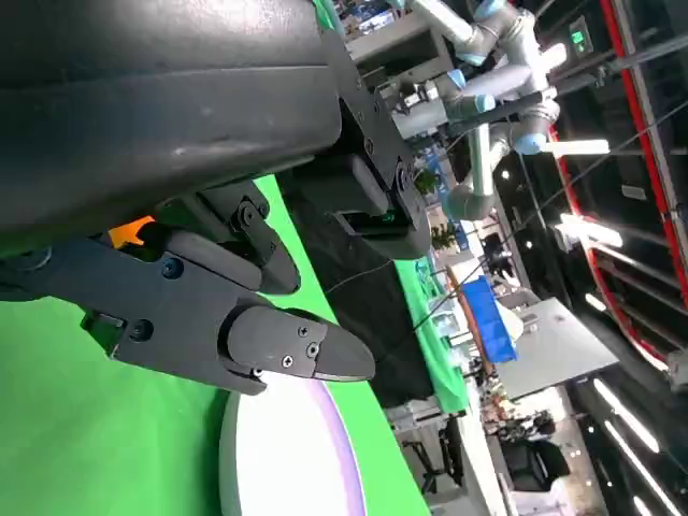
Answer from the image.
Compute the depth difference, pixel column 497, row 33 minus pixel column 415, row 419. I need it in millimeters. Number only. 568
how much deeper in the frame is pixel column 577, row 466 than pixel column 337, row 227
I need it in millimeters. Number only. 3987
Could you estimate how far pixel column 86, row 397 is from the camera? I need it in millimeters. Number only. 187
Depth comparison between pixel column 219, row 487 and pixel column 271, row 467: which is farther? pixel column 271, row 467
